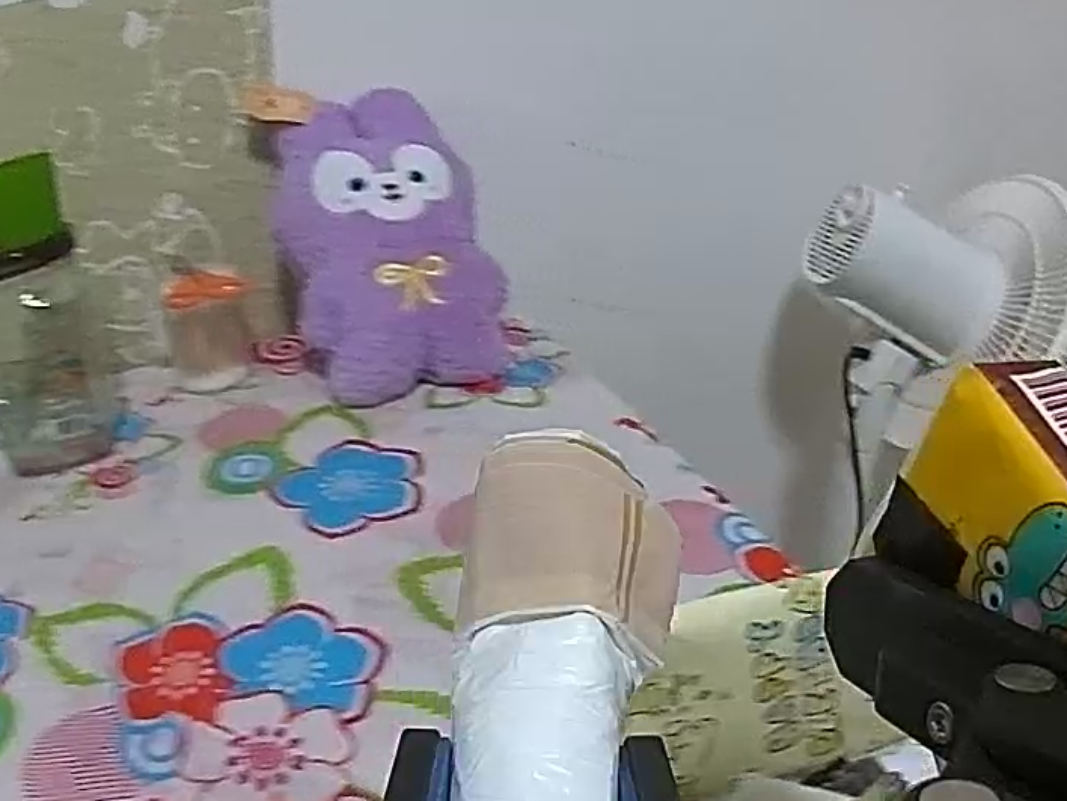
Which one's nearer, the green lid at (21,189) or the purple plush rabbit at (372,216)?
The green lid is closest.
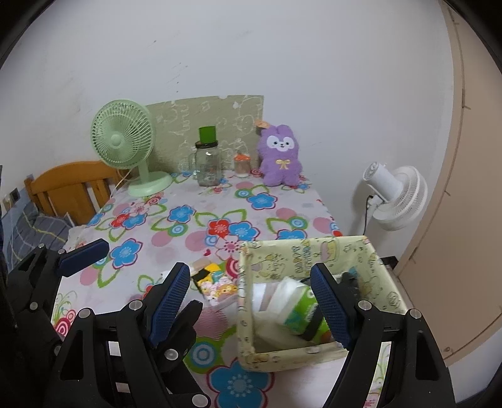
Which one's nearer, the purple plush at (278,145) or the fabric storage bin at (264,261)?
The fabric storage bin is closest.
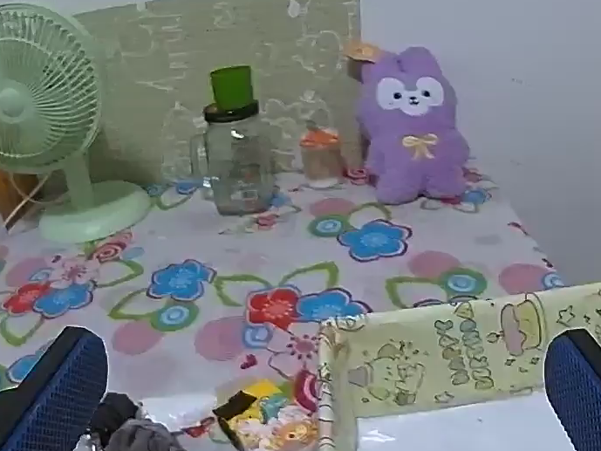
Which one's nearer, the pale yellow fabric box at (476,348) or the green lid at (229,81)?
The pale yellow fabric box is closest.
